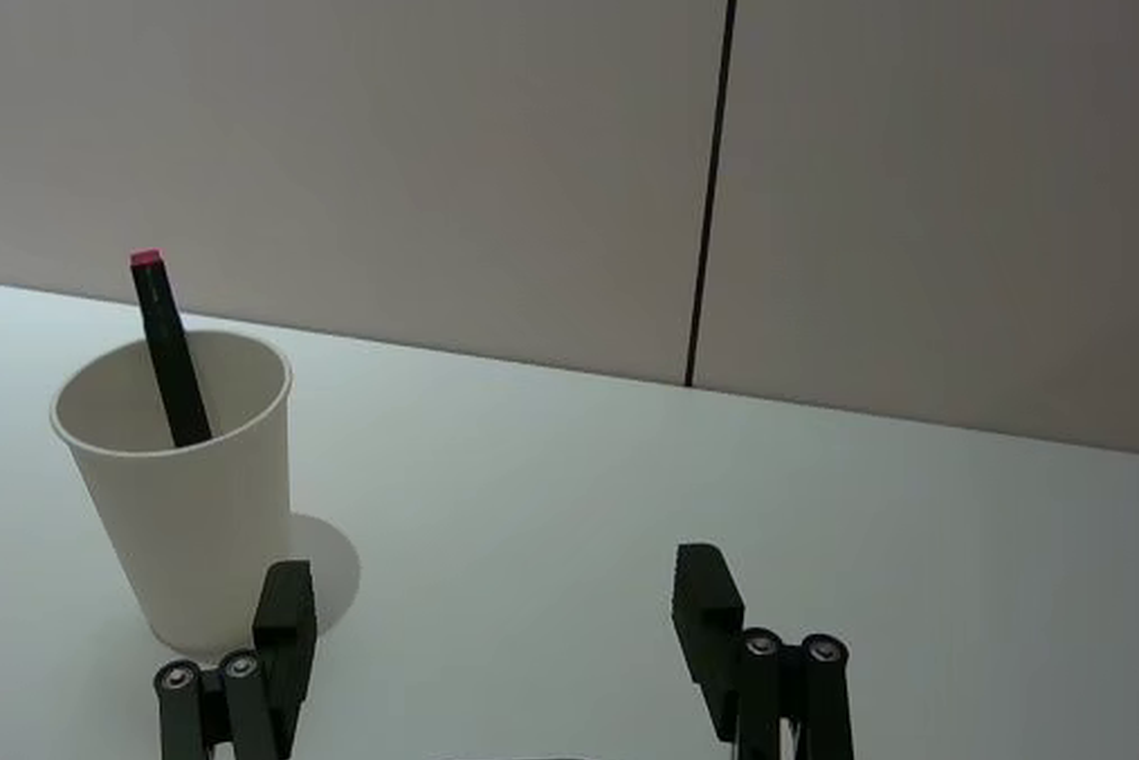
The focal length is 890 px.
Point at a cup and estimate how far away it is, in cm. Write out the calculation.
Position in the image: (194, 516)
Opposite edges: (109, 532), (287, 445)
Size in pixels = √((287 - 109)² + (532 - 445)²) = 198 px
Real size ≈ 7.2 cm
Depth = focal length · real size / size in pixels = 890 · 7.2 / 198 = 32.4 cm
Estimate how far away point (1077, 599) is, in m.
0.384
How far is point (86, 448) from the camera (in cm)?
30.1
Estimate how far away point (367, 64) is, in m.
0.491
